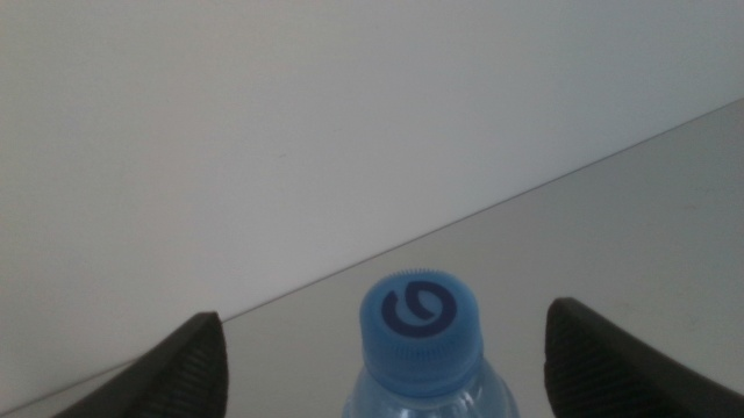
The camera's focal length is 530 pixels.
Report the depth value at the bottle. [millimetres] Judging by eye, the bottle is 317 mm from the camera.
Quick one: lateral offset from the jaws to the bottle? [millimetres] To line the gripper up with the bottle, it needs to move 28 mm right.
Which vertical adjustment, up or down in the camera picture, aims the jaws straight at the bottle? For the fingers to point right at the bottle, the wrist-cam view says move down.
